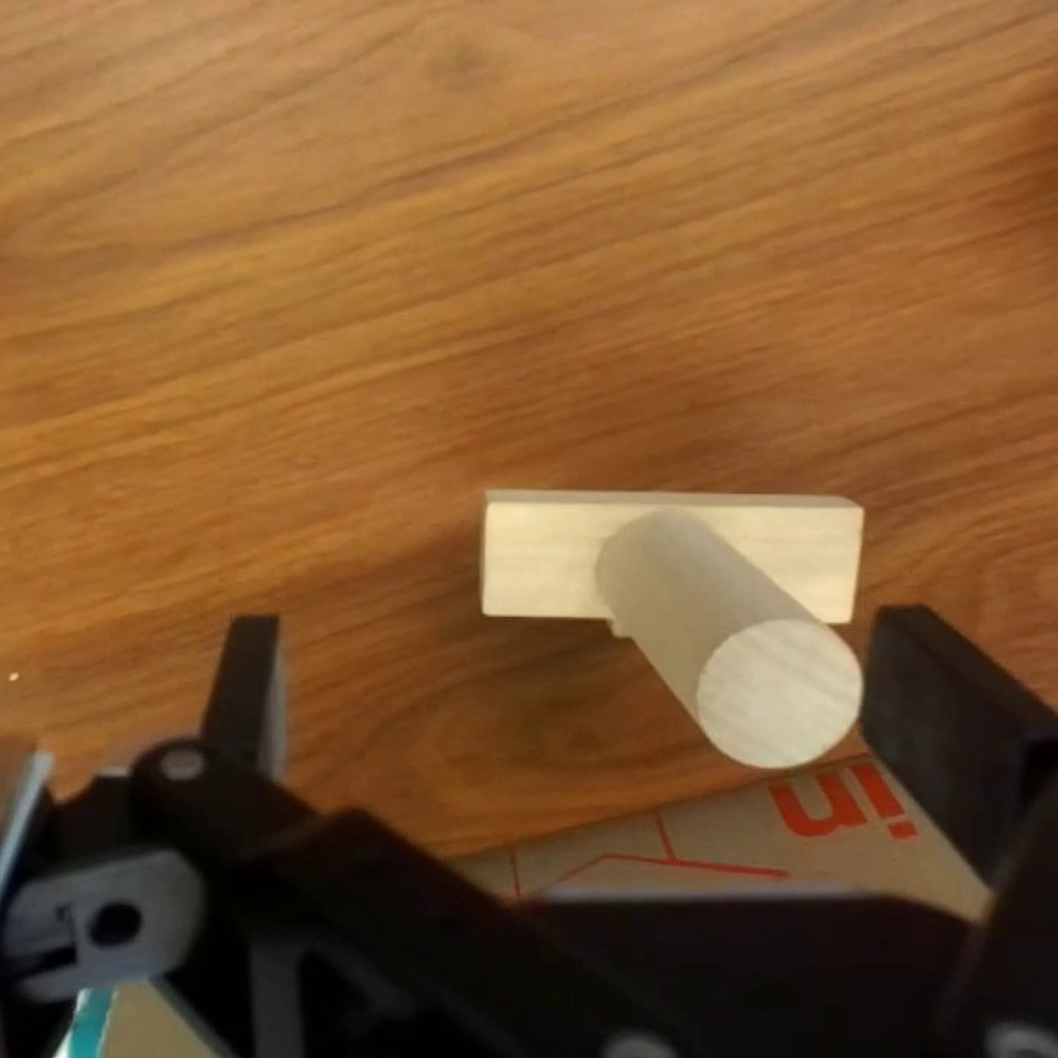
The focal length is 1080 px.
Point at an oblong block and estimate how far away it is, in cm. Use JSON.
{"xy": [758, 666], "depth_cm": 20.3}
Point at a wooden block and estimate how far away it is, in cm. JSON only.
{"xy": [550, 531], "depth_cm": 26.0}
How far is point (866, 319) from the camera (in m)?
0.287
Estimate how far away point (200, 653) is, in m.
0.321
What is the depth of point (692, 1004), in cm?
8.1
